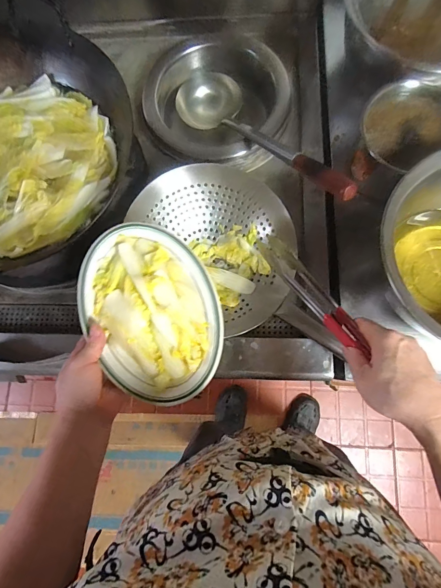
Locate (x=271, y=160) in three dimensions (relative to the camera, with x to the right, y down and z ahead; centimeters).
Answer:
(10.1, -26.6, 67.0)

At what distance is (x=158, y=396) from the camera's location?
0.428m

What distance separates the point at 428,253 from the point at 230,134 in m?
0.462

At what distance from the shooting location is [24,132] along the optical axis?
0.617 meters

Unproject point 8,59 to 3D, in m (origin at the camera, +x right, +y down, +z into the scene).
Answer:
(-0.388, -0.430, 0.618)

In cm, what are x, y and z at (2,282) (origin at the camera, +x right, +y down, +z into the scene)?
(-37.7, -2.0, 58.1)

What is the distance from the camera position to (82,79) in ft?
1.970

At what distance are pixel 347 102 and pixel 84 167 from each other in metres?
0.542

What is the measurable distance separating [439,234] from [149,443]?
116.6 cm

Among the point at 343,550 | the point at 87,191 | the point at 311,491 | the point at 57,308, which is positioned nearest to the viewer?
the point at 343,550

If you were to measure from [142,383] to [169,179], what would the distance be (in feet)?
1.139

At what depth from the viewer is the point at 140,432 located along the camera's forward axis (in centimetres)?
128.7

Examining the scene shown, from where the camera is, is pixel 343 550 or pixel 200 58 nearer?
pixel 343 550

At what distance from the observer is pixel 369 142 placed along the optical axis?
524 mm

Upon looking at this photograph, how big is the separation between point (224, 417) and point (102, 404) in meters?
0.906

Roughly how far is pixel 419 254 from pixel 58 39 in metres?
0.718

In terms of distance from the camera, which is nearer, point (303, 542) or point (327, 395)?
point (303, 542)

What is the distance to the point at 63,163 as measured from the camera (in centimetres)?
60.1

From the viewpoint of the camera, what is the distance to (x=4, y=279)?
0.582m

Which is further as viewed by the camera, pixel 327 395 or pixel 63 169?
pixel 327 395

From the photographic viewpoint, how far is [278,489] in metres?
0.258

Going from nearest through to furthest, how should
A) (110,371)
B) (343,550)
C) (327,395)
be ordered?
(343,550) → (110,371) → (327,395)

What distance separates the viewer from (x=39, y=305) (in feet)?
2.142
